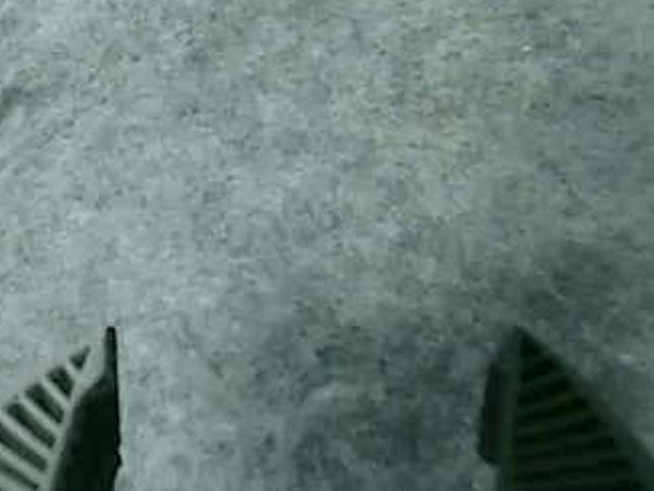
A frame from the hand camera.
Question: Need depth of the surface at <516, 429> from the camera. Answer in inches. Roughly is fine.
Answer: approx. 4 in

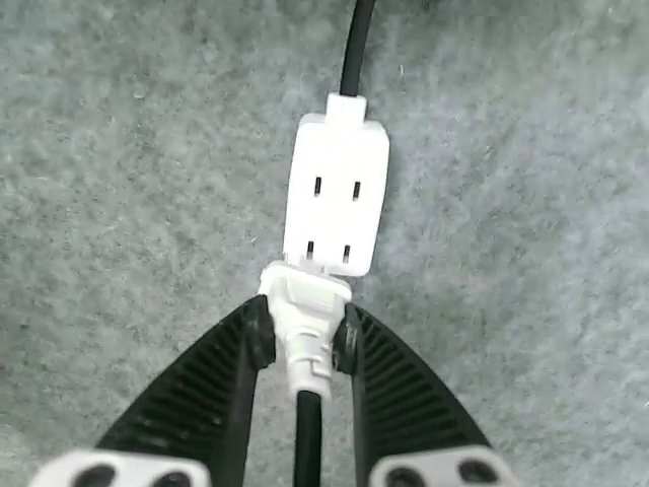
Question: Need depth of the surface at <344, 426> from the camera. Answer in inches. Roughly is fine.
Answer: approx. 8 in

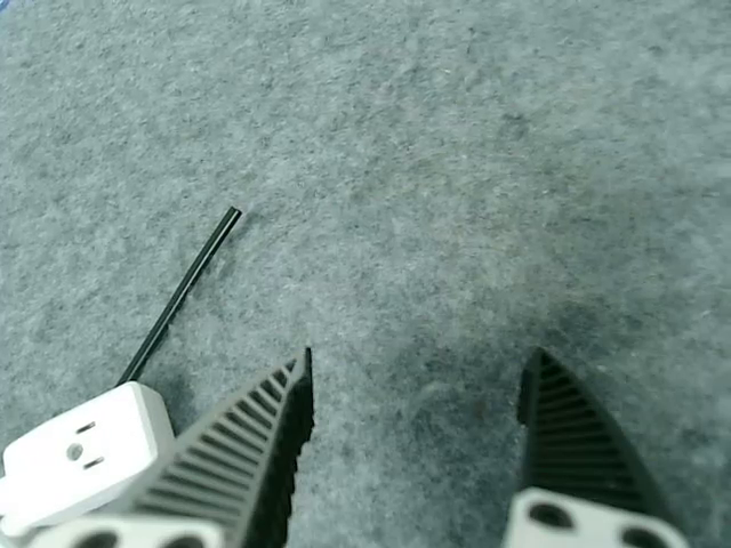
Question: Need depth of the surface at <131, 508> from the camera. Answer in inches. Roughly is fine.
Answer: approx. 3 in

